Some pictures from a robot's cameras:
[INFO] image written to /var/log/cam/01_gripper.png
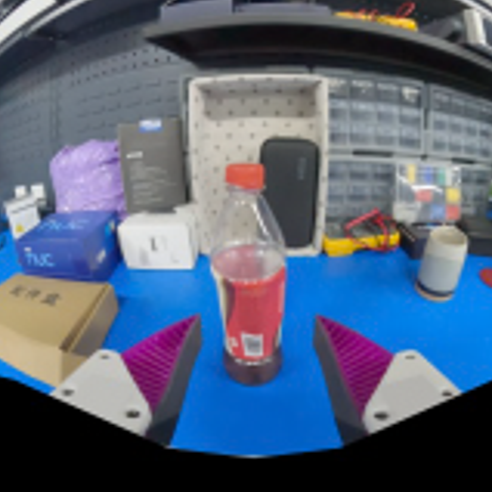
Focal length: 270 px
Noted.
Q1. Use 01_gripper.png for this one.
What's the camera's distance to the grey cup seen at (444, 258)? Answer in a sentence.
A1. Seen from the camera, the grey cup seen at (444, 258) lies at a depth of 32.9 cm.

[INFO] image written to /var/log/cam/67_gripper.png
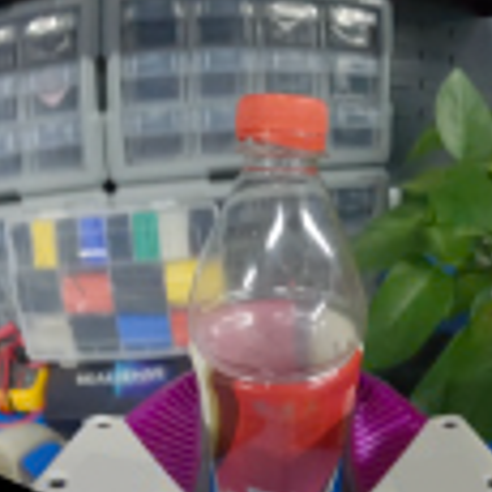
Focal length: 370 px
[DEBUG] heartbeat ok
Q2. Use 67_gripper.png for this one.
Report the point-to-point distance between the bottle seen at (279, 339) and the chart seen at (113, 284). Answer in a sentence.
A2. The distance separating the bottle seen at (279, 339) and the chart seen at (113, 284) is roughly 24.3 cm.

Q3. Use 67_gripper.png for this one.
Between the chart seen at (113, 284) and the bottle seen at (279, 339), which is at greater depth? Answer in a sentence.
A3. Between the bottle seen at (279, 339) and the chart seen at (113, 284), the one that lies farther from the camera is the chart.

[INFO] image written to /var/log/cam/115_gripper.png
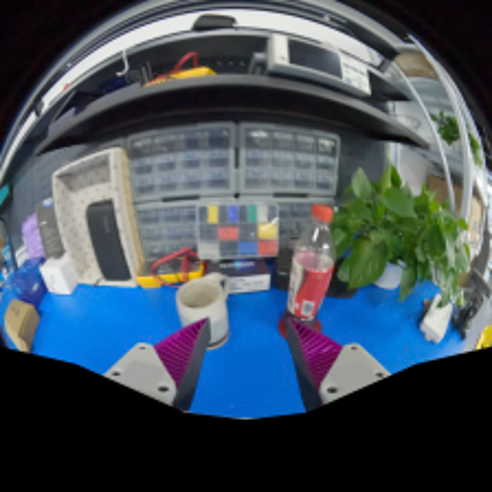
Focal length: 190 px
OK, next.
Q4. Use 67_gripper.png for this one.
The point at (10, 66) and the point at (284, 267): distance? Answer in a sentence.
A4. Taking depth into account, the point at (10, 66) and the point at (284, 267) are 32.6 cm apart.

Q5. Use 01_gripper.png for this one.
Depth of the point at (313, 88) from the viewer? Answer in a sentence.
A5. From the look of it, the point at (313, 88) is 43.7 cm from the camera.

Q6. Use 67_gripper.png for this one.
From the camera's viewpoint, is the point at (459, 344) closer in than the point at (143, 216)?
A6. Yes

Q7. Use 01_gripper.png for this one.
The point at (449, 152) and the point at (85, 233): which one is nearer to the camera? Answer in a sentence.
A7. Between the point at (85, 233) and the point at (449, 152), the nearer to the camera turns out to be the point at (85, 233).

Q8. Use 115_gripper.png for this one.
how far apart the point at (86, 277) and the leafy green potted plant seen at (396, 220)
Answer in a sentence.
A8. The Euclidean distance from the point at (86, 277) to the leafy green potted plant seen at (396, 220) measures 84.5 cm.

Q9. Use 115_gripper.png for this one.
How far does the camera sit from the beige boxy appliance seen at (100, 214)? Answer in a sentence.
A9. From the lens, the beige boxy appliance seen at (100, 214) is about 34.0 cm away.

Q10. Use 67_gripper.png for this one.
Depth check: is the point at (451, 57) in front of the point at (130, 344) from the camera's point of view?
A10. No

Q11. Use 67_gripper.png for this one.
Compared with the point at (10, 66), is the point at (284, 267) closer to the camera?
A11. Yes

